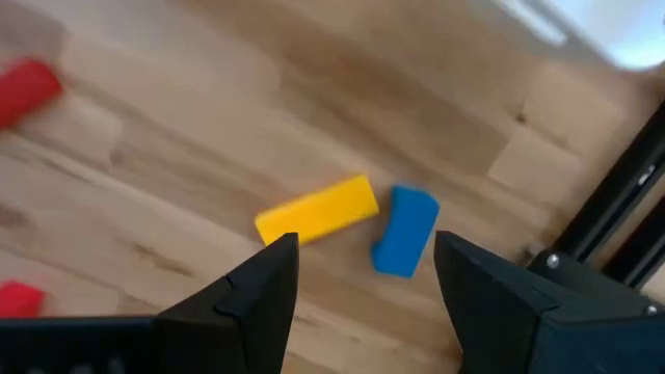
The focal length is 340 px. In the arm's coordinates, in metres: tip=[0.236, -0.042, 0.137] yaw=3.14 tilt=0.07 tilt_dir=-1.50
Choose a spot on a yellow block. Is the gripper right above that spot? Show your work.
Yellow block: pixel (322, 212)
Spot straight below the gripper: (354, 156)
Offset right in the image ≈ -0.024 m
Offset up in the image ≈ -0.040 m
Image right, in the arm's axes = (cos(yaw), sin(yaw)) = (cos(3.14), sin(3.14)) = (-1.000, 0.002)
Image up, in the arm's axes = (-sin(yaw), cos(yaw)) = (-0.002, -1.000)
Move = offset right × image right + offset up × image up = -0.024 × (-1.000, 0.002) + (-0.040) × (-0.002, -1.000) = (0.024, 0.040) m
New position = tip + move = (0.236, -0.042) + (0.024, 0.040) = (0.260, -0.002) m
Distance to move = √(0.024² + 0.040²) = 0.047 m
Lined up (within 0.02 m)? 0.047 ≥ 0.02, so no
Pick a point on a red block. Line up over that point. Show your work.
Red block: pixel (22, 297)
Spot straight below the gripper: (354, 156)
Offset right in the image ≈ -0.258 m
Offset up in the image ≈ -0.106 m
Image right, in the arm's axes = (cos(yaw), sin(yaw)) = (cos(3.14), sin(3.14)) = (-1.000, 0.002)
Image up, in the arm's axes = (-sin(yaw), cos(yaw)) = (-0.002, -1.000)
Move = offset right × image right + offset up × image up = -0.258 × (-1.000, 0.002) + (-0.106) × (-0.002, -1.000) = (0.258, 0.105) m
New position = tip + move = (0.236, -0.042) + (0.258, 0.105) = (0.494, 0.063) m
Distance to move = √(0.258² + 0.105²) = 0.279 m
Lined up to begin with (within 0.02 m)? 0.279 ≥ 0.02, so no
